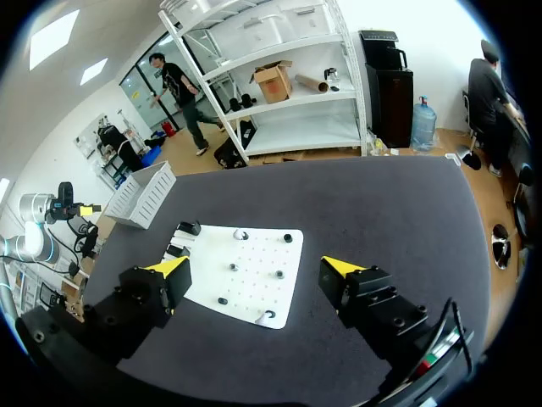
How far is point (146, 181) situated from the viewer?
668 millimetres

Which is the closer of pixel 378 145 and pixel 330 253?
pixel 330 253

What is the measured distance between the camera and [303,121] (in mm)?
1677

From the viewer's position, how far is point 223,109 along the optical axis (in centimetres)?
336.5

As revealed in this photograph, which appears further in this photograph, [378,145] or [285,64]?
[378,145]

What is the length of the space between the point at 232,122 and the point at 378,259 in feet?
7.292

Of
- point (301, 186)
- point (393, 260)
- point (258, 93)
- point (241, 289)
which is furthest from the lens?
point (258, 93)

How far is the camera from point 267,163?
1.654 m

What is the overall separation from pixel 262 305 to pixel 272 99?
4.255ft

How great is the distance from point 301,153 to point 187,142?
236.1 cm

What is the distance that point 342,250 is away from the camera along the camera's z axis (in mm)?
242

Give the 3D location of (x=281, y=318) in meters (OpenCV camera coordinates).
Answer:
(0.029, 0.165, 0.205)

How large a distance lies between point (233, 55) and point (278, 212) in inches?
65.13

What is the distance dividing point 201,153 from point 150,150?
6.253 feet

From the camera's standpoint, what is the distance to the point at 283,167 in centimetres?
41.5

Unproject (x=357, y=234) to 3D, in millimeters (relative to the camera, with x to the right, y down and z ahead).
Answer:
(152, 57, 246)

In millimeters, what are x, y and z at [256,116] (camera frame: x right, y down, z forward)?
(-48, -920, 1885)

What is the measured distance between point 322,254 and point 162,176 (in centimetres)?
52.6

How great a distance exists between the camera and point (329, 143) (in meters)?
1.333

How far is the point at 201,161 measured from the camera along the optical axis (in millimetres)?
2278

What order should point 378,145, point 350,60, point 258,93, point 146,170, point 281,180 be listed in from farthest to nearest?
point 258,93 > point 378,145 > point 350,60 > point 146,170 > point 281,180

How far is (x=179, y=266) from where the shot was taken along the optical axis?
90 millimetres

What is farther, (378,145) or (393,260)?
(378,145)
